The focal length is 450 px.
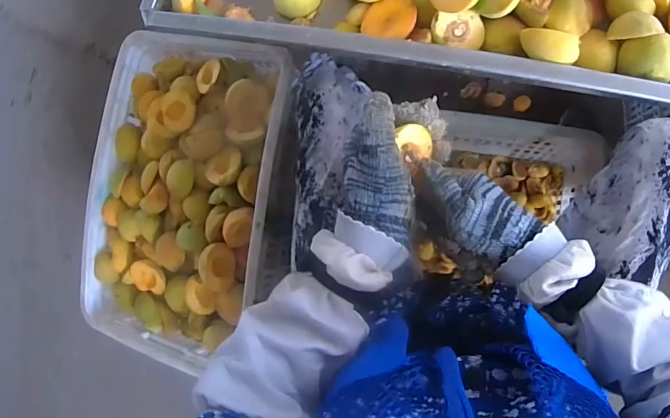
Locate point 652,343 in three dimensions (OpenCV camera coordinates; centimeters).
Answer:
(23.9, 12.6, 28.0)

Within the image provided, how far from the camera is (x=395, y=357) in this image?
305mm

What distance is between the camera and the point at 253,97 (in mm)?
690

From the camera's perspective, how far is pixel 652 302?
30.3 centimetres

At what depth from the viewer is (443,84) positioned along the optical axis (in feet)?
2.755

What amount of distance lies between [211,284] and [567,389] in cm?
54.6

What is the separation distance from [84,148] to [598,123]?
1.313m

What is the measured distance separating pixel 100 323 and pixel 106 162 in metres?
0.304

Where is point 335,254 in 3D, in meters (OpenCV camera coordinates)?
(0.000, 0.035, 0.346)

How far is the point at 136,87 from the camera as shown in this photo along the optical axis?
0.797 m

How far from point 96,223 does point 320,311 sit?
0.615 metres

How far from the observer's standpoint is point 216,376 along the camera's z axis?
33.1 centimetres

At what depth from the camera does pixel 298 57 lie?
0.684 meters

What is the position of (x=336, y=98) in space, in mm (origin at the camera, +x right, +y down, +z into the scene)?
(0, -120, 477)

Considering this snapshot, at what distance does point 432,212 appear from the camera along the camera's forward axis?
1.216ft

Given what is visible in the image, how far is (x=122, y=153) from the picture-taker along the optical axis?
812 millimetres
